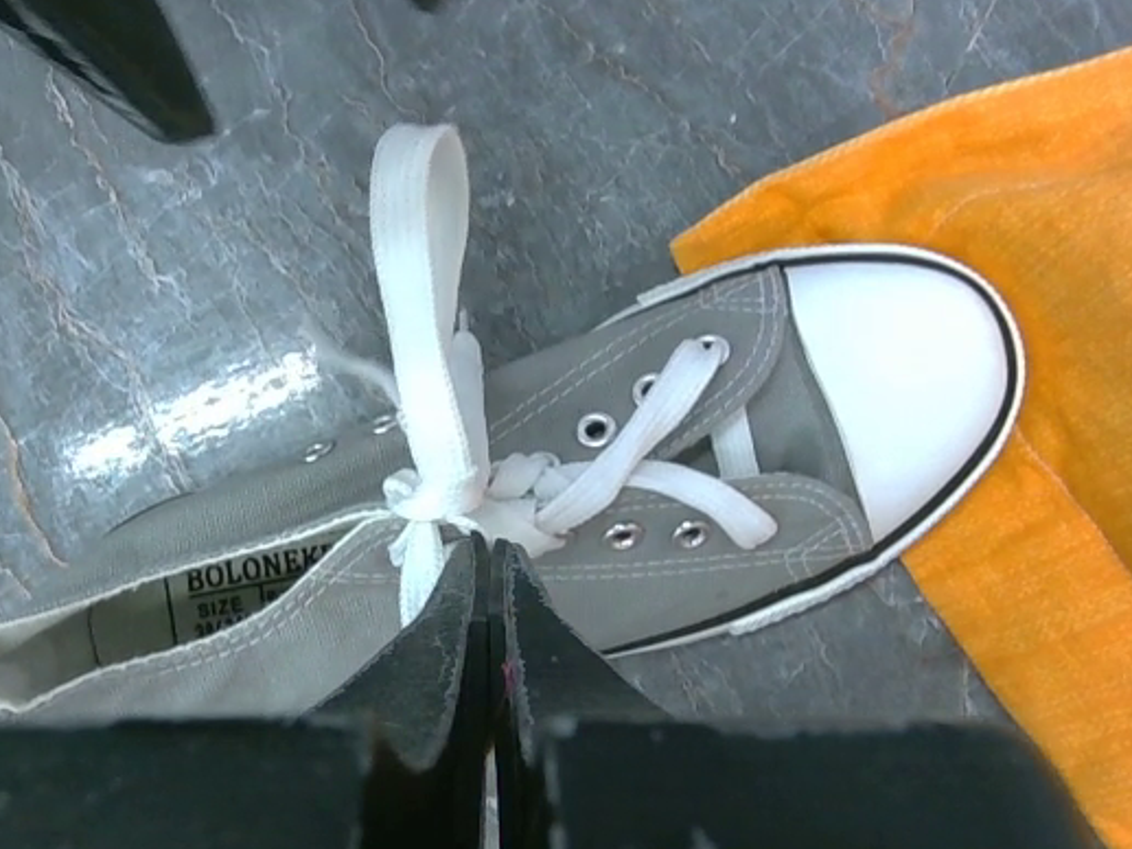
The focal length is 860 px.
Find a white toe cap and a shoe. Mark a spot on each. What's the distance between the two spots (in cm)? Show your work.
White toe cap: pixel (905, 340), depth ≈ 20.1 cm
Shoe: pixel (714, 460), depth ≈ 20.4 cm
Gap across the image ≈ 5.3 cm
Depth gap = 20.4 - 20.1 = 0.3 cm
Distance = √(gap across the image² + depth gap²) = √(5.3² + 0.3²) = 5.3 cm
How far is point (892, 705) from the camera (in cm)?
23.7
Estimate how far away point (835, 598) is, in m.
0.239
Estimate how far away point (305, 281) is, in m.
0.252
